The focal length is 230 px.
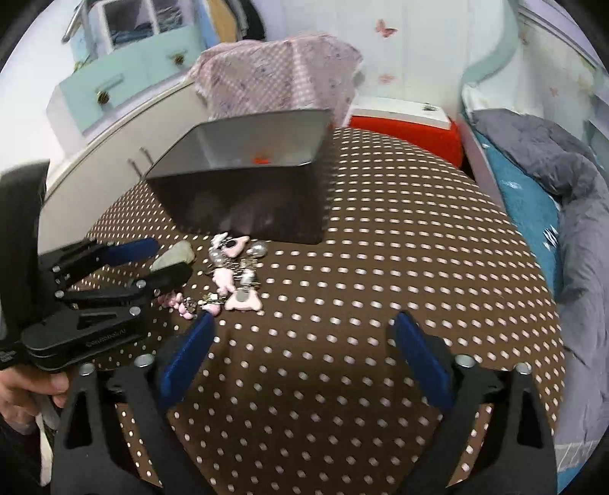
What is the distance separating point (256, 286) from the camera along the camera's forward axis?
155 millimetres

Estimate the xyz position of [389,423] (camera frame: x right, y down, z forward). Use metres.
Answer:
(0.045, 0.093, 0.093)

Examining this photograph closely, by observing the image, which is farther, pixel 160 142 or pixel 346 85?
pixel 346 85

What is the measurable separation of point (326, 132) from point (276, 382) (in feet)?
0.530

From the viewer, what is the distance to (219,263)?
167 millimetres

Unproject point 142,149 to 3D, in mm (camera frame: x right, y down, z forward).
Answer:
(-576, -354, 646)

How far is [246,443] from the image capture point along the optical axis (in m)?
0.094

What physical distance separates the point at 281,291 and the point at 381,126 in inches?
49.09

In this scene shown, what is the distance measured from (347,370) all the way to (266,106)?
979 millimetres

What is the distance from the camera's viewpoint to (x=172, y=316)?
0.488 ft

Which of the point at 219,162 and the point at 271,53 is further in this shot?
the point at 271,53

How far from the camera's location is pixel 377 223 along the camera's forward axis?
178 mm

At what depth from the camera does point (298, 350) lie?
127 millimetres

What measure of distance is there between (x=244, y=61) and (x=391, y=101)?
0.927m

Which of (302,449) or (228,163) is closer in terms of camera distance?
(302,449)

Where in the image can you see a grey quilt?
(563, 183)

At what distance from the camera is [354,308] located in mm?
139

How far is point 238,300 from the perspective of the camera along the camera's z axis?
0.146 m
